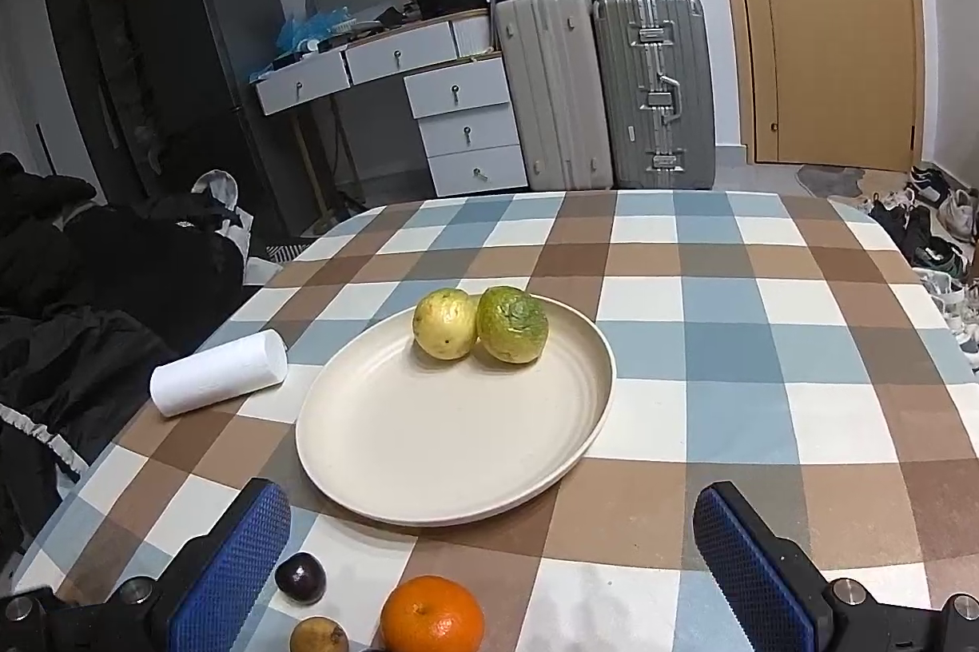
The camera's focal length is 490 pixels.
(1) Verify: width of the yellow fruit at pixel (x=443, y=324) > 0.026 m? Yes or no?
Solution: Yes
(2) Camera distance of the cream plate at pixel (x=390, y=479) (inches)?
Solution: Maybe 10.2 in.
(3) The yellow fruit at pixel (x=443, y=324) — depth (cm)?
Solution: The camera is 31.3 cm from the yellow fruit at pixel (x=443, y=324).
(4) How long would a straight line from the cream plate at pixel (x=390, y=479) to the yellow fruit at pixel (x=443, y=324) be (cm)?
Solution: I get 10.5 cm.
